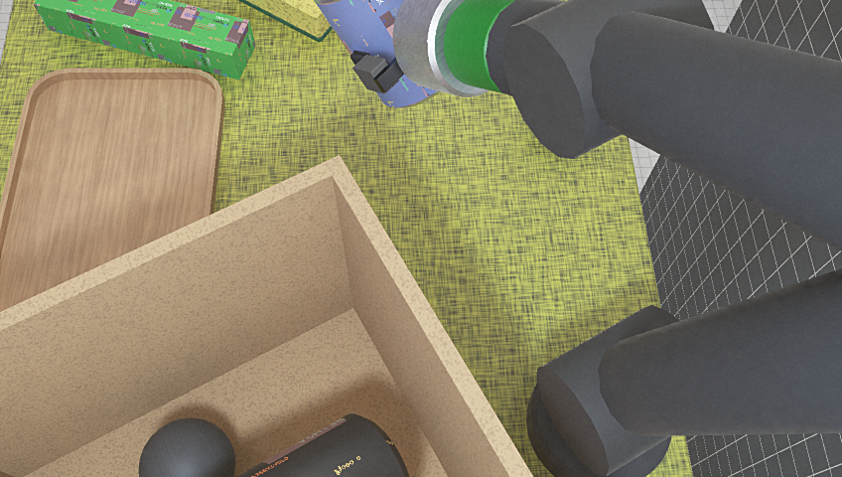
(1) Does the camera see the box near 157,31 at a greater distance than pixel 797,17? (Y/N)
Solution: N
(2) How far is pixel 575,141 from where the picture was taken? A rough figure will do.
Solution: 45 centimeters
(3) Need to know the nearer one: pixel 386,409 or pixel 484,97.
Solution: Pixel 386,409
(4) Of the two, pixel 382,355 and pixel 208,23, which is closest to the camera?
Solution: Pixel 382,355
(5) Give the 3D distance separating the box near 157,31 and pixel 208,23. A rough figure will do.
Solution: 5 centimeters
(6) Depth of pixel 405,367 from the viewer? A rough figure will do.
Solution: 56 centimeters
